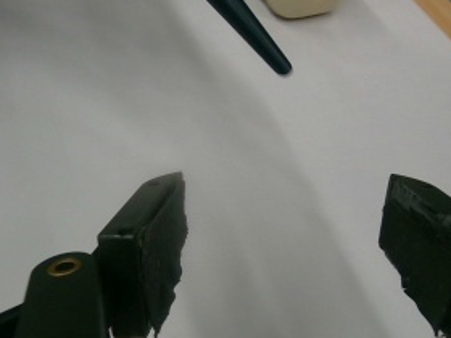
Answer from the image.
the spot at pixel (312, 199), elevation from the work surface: 0.0 inches
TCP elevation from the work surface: 4.7 inches
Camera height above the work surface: 8.6 inches
